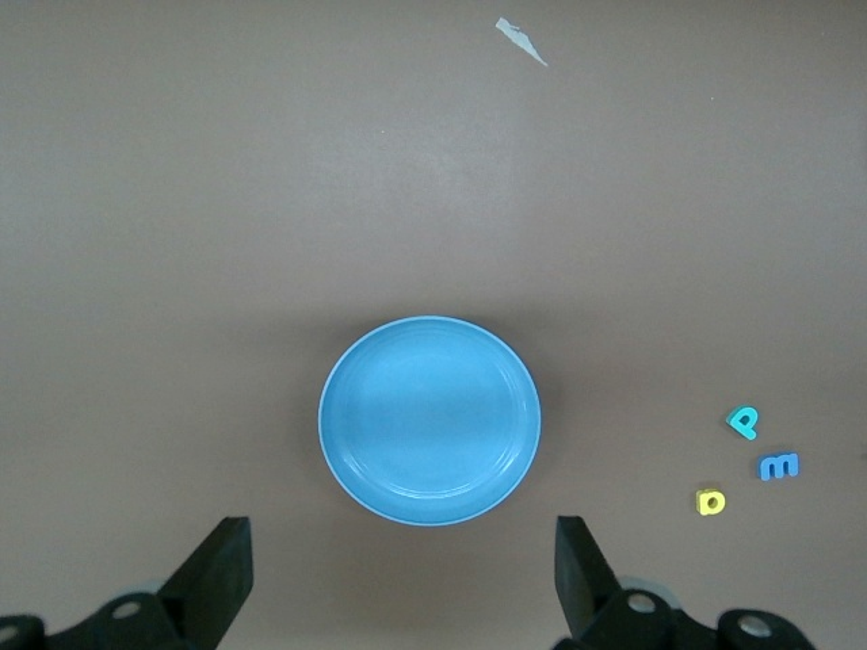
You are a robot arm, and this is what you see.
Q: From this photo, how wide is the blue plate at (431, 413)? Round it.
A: ~20 cm
